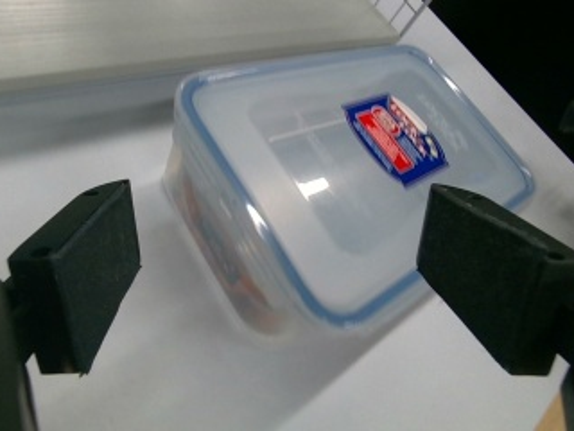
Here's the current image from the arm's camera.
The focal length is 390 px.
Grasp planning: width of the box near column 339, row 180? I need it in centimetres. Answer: about 12.8 cm
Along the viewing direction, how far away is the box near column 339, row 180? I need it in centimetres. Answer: about 16.7 cm
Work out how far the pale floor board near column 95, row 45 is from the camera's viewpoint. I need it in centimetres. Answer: about 22.7 cm
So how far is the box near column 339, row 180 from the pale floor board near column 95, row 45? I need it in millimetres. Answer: about 166 mm
